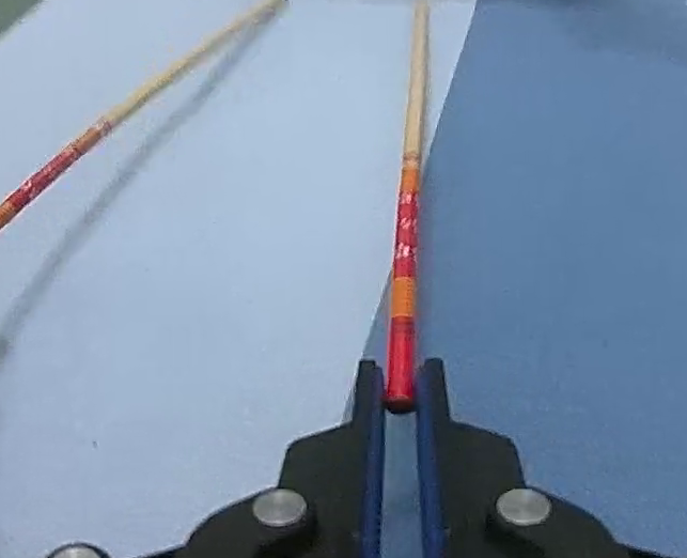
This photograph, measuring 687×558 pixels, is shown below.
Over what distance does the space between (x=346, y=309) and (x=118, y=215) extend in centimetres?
10.3

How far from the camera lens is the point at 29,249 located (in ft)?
0.76

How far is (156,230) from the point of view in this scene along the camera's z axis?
22.6cm

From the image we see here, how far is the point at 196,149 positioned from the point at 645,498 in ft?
0.67

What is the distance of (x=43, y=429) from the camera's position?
0.18 meters

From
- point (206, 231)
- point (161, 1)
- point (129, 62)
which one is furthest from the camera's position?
point (161, 1)

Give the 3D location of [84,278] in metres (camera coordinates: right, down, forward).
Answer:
(-0.091, 0.001, 0.217)

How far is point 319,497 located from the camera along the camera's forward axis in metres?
0.08

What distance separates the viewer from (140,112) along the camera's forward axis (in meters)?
0.28

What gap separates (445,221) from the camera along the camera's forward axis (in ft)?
0.67

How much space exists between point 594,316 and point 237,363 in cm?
10.0

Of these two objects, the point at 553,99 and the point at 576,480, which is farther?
the point at 553,99

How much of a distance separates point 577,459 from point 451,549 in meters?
0.09

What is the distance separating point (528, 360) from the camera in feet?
0.55

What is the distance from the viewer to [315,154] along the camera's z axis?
9.41 inches

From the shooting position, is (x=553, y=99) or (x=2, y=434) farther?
(x=553, y=99)

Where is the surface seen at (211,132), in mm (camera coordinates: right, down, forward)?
(-55, -59, 261)

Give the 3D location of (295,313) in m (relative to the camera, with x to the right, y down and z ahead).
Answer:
(-0.014, 0.010, 0.191)

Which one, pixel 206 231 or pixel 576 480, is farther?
pixel 206 231

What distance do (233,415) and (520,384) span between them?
76 millimetres

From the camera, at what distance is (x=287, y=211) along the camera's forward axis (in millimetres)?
221

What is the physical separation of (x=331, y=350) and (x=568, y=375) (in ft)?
0.21

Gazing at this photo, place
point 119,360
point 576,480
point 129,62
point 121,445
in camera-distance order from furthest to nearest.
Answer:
point 129,62, point 119,360, point 121,445, point 576,480
